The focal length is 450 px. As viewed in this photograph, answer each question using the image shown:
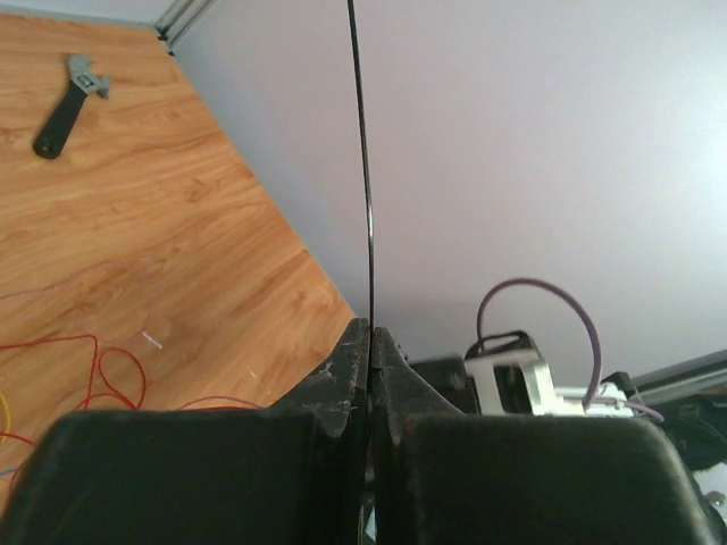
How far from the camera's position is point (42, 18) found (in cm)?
56.5

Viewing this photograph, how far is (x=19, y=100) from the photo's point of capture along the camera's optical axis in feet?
1.600

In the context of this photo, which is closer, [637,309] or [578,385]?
[637,309]

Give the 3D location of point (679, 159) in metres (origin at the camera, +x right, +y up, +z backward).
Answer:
(0.474, 0.179, -0.672)

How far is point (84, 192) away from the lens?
50.4 centimetres

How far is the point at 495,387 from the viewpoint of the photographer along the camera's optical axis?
0.354 meters

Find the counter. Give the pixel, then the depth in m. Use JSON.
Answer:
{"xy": [170, 227], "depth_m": 0.585}

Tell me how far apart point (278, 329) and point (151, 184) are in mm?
268

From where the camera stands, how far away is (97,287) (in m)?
0.465

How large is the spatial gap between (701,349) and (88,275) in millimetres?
952

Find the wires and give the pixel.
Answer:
(100, 368)

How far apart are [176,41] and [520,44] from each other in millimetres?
607

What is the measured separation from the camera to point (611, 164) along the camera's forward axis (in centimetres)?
70.0

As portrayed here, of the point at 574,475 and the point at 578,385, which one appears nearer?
the point at 574,475

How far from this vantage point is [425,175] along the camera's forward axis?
0.785 meters

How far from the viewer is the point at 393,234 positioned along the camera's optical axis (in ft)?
2.769

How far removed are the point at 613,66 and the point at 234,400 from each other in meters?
0.709

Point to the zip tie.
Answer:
(366, 172)

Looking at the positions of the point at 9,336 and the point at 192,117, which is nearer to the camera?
the point at 9,336

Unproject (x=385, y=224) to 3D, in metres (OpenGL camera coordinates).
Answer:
(0.029, 0.099, -0.841)
